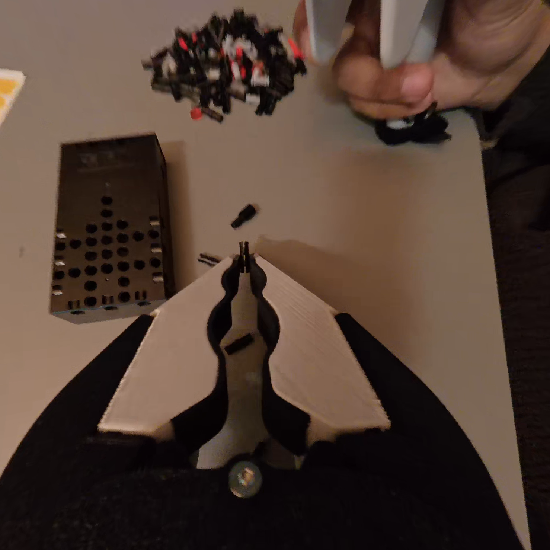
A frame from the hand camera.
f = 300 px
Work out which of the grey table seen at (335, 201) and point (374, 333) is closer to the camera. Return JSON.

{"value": "point (374, 333)"}

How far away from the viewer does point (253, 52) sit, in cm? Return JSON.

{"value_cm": 23.6}

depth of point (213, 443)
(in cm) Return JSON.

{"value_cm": 14.1}

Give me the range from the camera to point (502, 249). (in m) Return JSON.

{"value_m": 0.202}

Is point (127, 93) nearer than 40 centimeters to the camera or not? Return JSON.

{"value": true}

